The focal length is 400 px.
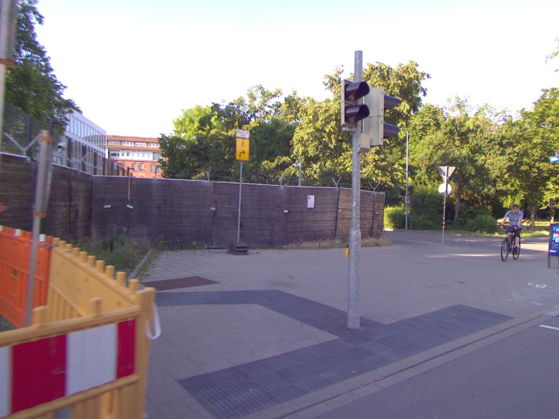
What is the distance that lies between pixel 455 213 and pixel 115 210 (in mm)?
31491

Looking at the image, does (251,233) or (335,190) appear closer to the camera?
(251,233)

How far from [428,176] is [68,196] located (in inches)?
1238

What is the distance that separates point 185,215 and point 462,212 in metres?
28.1

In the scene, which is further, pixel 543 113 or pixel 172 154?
pixel 172 154

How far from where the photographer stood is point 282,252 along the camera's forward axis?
12.4 meters

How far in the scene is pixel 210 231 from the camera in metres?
13.0

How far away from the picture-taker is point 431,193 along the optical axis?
113 feet

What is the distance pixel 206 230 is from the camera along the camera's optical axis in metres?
12.9

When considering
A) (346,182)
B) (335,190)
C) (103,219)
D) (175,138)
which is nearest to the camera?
(103,219)

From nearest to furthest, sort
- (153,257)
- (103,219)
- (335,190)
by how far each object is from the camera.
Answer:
1. (153,257)
2. (103,219)
3. (335,190)

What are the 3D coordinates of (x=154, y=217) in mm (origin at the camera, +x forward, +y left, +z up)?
(12326, 3773, -234)

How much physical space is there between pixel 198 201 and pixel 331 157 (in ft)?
25.0

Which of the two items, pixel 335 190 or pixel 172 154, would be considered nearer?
pixel 335 190

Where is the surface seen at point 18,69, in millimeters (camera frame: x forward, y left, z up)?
(2677, 1679, 868)

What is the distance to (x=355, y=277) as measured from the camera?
8553 millimetres

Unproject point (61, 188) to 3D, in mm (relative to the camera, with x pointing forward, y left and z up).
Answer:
(8472, 4473, 417)

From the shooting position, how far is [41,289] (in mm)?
6087

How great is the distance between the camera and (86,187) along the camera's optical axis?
1057 centimetres

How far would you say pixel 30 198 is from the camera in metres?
7.05

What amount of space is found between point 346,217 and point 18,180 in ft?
36.6

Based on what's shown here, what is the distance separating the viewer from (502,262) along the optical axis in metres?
11.4

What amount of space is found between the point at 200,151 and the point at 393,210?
2070cm
